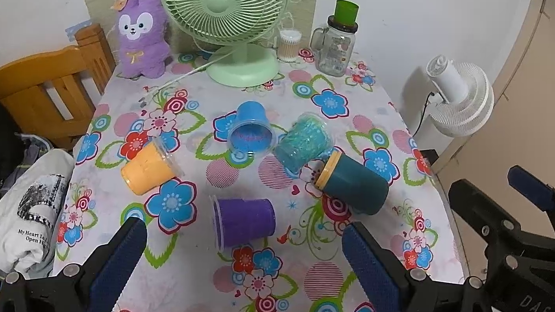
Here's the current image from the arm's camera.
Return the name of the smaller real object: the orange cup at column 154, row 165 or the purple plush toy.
the orange cup

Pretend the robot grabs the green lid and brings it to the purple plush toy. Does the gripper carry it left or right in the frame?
left

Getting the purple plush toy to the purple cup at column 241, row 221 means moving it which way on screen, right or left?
right

